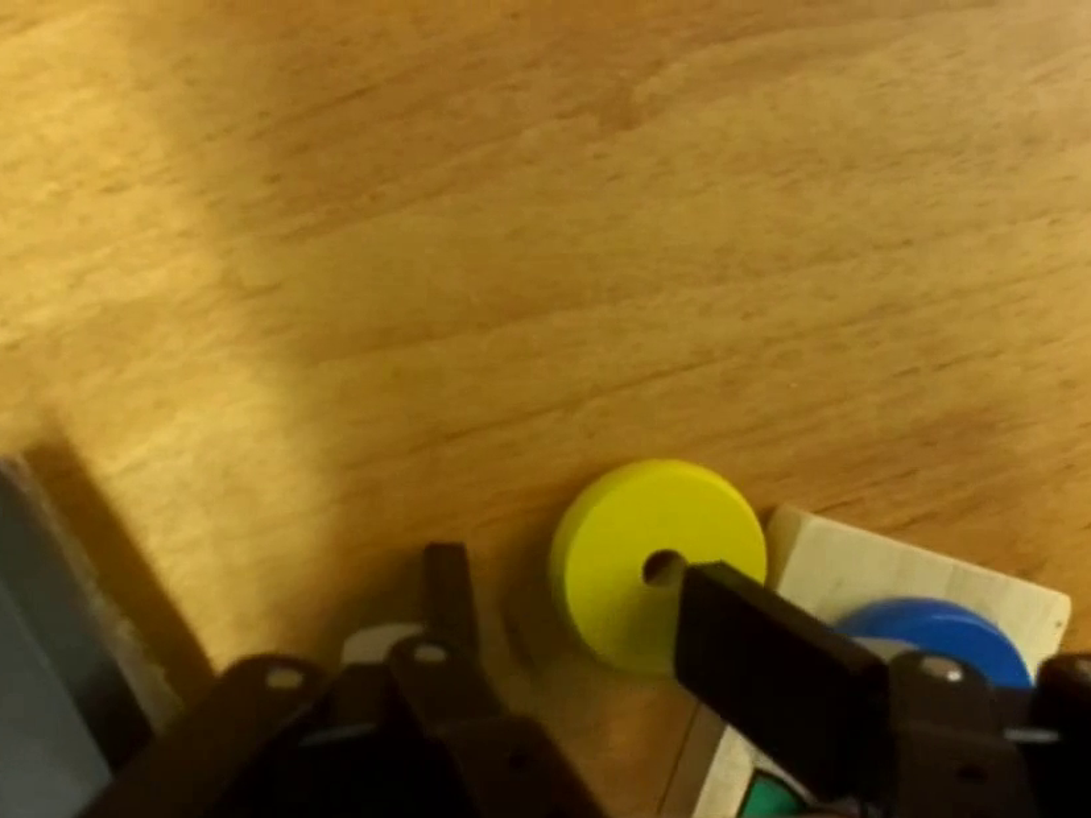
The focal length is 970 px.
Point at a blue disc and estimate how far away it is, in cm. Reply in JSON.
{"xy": [938, 628], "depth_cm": 15.2}
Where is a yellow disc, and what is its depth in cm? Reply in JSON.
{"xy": [615, 529], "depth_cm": 16.3}
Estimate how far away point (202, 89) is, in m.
0.154
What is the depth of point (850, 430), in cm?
17.4
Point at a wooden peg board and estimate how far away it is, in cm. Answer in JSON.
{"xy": [879, 569], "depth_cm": 16.1}
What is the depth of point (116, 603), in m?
0.167
